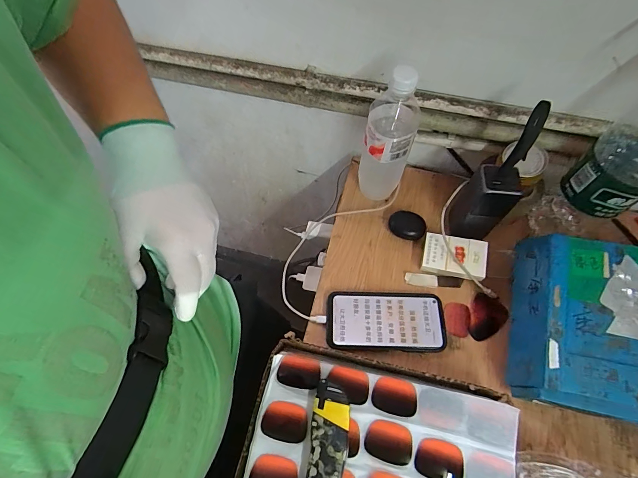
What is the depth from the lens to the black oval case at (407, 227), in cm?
55.2
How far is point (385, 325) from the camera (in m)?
0.48
